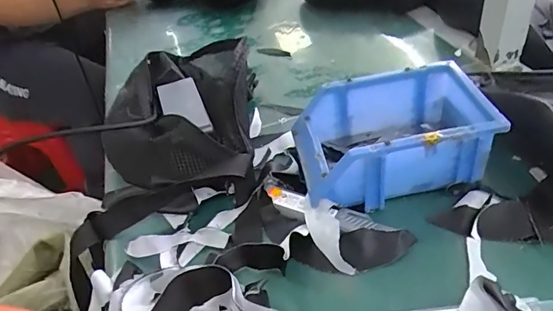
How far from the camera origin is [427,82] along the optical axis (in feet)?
1.587

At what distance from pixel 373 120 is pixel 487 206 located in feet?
0.513

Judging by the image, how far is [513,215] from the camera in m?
0.392

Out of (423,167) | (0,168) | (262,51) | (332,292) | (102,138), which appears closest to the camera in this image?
(332,292)

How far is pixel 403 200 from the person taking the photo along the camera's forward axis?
436 millimetres

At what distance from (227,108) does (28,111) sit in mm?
888

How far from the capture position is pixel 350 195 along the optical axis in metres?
0.418

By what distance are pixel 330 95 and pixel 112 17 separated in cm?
81.4

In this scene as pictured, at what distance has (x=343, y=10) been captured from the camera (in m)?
0.841

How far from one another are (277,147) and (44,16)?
30.53 inches

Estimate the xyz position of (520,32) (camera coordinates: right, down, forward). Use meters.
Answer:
(0.311, -0.157, 0.566)

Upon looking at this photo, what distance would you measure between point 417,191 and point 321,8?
0.508m

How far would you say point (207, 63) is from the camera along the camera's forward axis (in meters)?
0.691

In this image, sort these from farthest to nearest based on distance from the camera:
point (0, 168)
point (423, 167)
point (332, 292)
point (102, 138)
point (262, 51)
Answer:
point (0, 168) → point (262, 51) → point (102, 138) → point (423, 167) → point (332, 292)

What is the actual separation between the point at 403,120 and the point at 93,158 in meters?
0.983

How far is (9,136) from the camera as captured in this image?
1.301 m

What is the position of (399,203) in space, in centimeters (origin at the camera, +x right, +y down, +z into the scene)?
(12.0, 4.7, 43.5)

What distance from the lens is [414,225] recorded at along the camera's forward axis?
1.350ft

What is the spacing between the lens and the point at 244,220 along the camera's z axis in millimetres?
440

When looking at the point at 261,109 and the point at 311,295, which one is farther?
the point at 261,109

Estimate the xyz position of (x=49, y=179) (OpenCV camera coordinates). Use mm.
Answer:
(-689, 74, 1352)

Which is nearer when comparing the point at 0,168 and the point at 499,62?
the point at 499,62

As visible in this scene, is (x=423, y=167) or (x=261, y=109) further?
(x=261, y=109)
